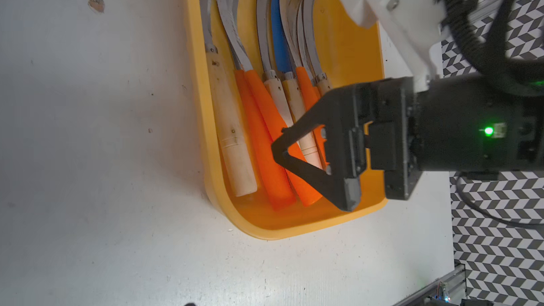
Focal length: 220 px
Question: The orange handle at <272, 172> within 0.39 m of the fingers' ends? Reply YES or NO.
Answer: YES.

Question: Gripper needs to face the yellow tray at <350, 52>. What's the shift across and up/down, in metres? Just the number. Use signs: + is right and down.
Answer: [0.084, -0.092]

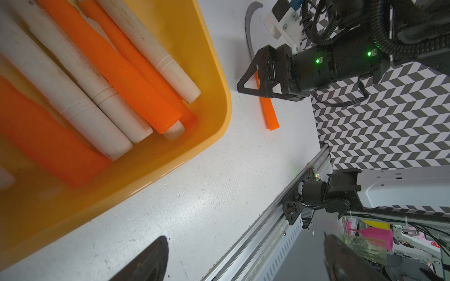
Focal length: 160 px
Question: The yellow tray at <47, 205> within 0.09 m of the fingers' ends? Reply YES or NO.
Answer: NO.

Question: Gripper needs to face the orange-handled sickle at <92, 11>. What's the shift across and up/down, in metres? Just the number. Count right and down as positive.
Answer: [-0.133, -0.128]

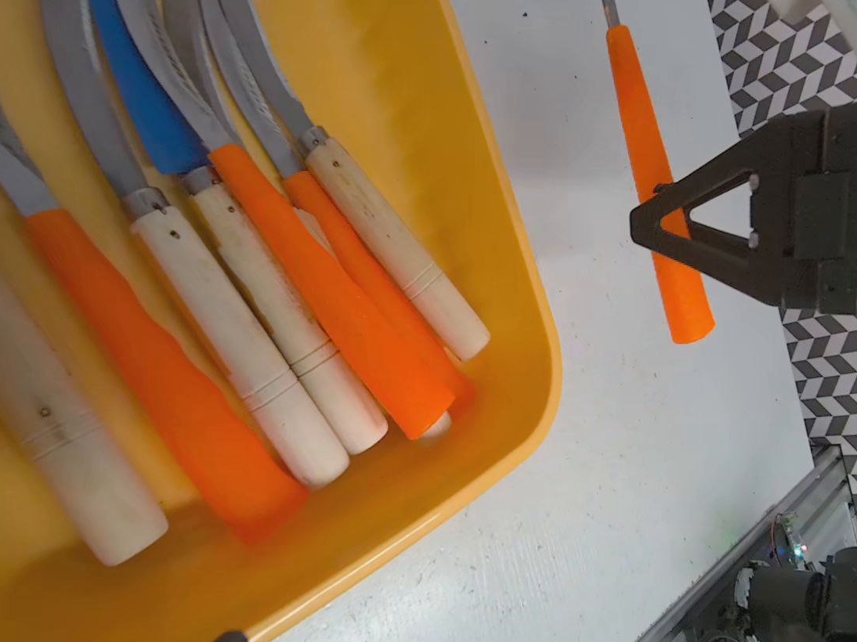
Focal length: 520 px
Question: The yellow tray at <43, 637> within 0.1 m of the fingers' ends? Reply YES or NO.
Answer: NO.

